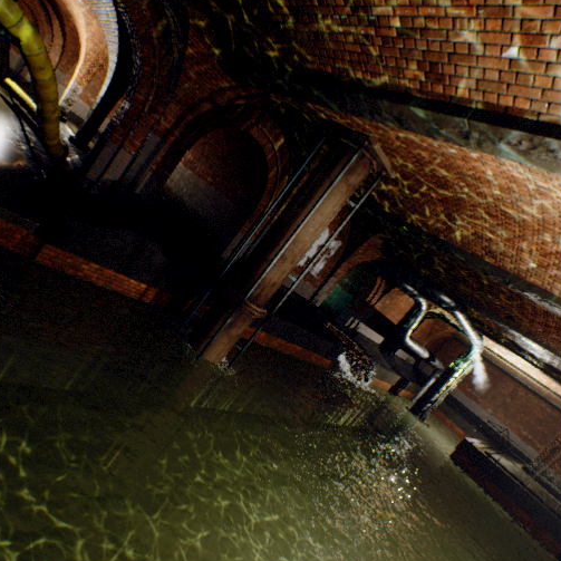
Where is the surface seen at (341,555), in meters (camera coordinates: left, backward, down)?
(-2.07, -12.34, 9.55)

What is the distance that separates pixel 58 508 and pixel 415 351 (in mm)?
18503

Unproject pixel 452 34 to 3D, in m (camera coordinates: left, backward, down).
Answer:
(-1.64, -3.66, -2.38)

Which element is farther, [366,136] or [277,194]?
[277,194]

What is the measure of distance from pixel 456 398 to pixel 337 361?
1844cm

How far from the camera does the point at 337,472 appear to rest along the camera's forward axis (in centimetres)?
1755

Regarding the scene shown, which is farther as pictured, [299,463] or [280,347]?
[299,463]

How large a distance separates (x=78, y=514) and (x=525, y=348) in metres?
16.3

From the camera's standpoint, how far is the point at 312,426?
60.8ft

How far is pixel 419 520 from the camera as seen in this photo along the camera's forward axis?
17.6 meters

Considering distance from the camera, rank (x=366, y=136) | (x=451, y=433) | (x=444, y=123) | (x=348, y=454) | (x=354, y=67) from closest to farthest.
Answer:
(x=444, y=123) < (x=354, y=67) < (x=366, y=136) < (x=348, y=454) < (x=451, y=433)

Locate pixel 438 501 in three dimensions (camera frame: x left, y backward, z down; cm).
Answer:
(-754, -1764, 1067)

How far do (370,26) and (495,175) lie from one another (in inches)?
111

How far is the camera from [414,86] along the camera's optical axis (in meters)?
4.50

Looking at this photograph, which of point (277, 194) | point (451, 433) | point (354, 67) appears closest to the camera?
point (354, 67)

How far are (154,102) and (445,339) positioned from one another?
96.8 ft

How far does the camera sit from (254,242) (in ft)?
41.5

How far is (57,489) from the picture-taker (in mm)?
7239

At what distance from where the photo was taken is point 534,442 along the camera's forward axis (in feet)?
86.0

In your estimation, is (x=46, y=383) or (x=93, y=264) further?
(x=46, y=383)

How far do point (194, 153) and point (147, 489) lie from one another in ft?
46.2

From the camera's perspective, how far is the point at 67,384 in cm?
859

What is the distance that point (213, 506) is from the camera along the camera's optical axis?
1011cm
